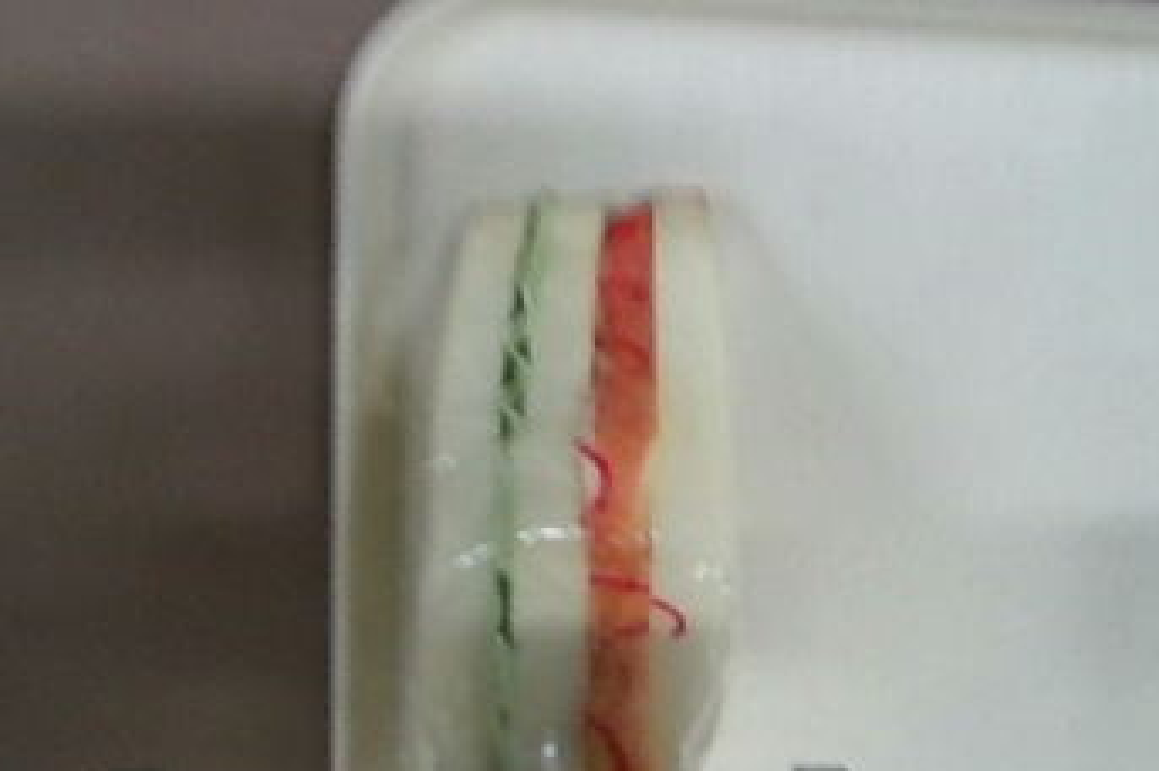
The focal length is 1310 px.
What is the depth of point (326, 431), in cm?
27.1
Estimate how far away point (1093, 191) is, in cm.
26.9
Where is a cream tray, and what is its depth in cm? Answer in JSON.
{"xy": [1089, 201], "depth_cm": 26.9}
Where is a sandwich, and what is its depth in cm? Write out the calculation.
Position in the image: (582, 606)
Endpoints: (418, 637), (729, 641)
Apparent span = √((729 - 418)² + (641 - 637)²) = 311 px
Actual span ≈ 4.5 cm
Distance = focal length × actual span / apparent span = 1310 × 4.5 / 311 = 19.0 cm
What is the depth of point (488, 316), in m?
0.207
